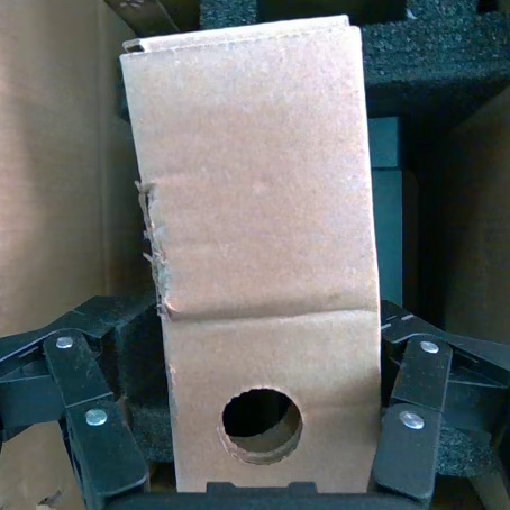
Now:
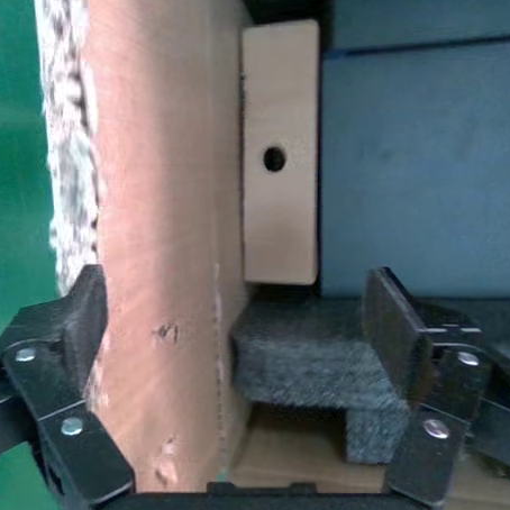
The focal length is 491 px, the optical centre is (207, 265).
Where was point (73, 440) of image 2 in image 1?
on the gripper
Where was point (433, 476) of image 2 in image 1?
on the gripper
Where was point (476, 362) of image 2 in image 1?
on the gripper
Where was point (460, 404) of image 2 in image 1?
on the gripper
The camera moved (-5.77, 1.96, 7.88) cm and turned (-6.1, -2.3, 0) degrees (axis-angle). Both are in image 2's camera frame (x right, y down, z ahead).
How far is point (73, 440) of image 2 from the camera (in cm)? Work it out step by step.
In image 1: it moves with the camera, so can't triangulate
Depth by eye ≈ 8.5 cm
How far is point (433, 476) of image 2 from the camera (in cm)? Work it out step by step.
In image 1: it moves with the camera, so can't triangulate
Depth by eye ≈ 7.7 cm
